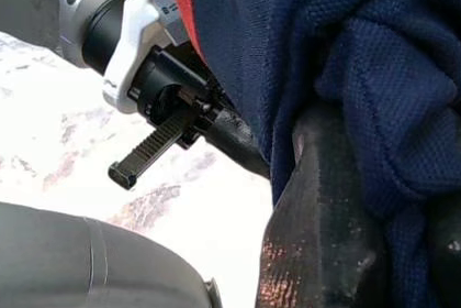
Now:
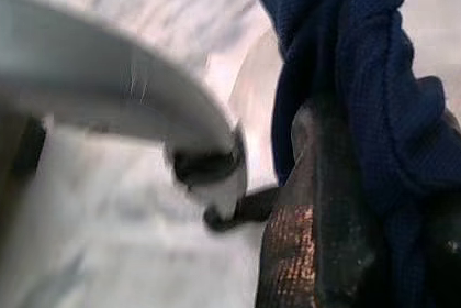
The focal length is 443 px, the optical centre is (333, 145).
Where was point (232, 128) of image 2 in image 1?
[207, 285]
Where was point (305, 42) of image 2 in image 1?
on the gripper
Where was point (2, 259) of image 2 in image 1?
out of view
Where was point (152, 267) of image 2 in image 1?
out of view
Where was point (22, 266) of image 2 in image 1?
out of view
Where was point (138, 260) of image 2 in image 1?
out of view
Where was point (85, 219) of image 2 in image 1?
out of view
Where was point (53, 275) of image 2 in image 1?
out of view
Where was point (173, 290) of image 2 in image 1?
out of view
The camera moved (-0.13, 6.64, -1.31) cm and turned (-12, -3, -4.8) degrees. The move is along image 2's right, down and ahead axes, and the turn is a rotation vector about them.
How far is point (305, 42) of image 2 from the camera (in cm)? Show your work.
Same point in image 1: it moves with the camera, so can't triangulate
Estimated depth ≈ 8.3 cm
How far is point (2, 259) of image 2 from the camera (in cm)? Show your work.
Same point in image 1: out of view, so can't triangulate
Estimated depth ≈ 88.6 cm
